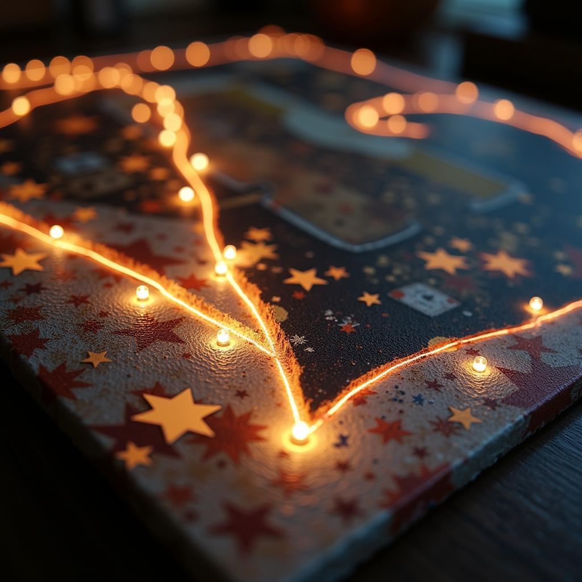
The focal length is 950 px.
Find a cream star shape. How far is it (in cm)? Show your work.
Position in the image: (177, 415)
Edges: (134, 415), (219, 409)
Size in the image = sqrt((219 - 134)**2 + (415 - 409)**2) = 85 px
True size ~ 2.5 cm
Depth = focal length * true size / size in the image = 950 * 2.5 / 85 = 27.9 cm
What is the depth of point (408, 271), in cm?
36.3
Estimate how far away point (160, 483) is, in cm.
25.7
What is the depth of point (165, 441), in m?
0.27
